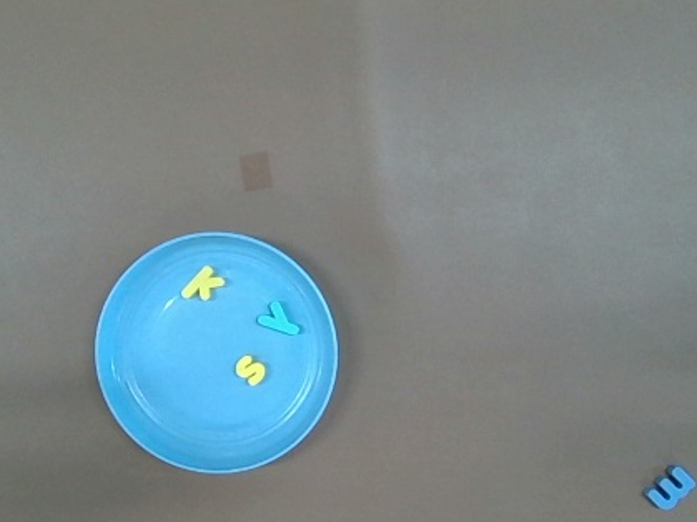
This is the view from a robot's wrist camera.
Prompt: Tell me how far it is between the spot at pixel (569, 453) and the blue plate at (217, 353).
A: 15.0 cm
B: 31.1 cm
Response: B

Prompt: distance the spot at pixel (363, 32) and the spot at pixel (9, 438)
A: 45.7 cm
B: 88.6 cm
Response: A

Prompt: Checking: how far is the spot at pixel (363, 32) from my camera right now?
A: 54.5 cm
B: 17.6 cm
C: 37.4 cm
D: 25.7 cm
Response: A

Prompt: what depth is the blue plate at (217, 353) at
A: 14.0 cm
B: 53.0 cm
C: 27.3 cm
D: 102.9 cm
Response: B

Prompt: What is the depth value of the spot at pixel (393, 354)?
A: 54.5 cm
B: 25.8 cm
C: 12.2 cm
D: 115.2 cm
Response: A

Prompt: Compute the depth of the spot at pixel (569, 453) in camera coordinates.
A: 55.4 cm
B: 118.8 cm
C: 81.1 cm
D: 37.9 cm
Response: A

Prompt: The spot at pixel (198, 127) is less than 30 cm from camera, true?
A: Yes
B: No
Response: B

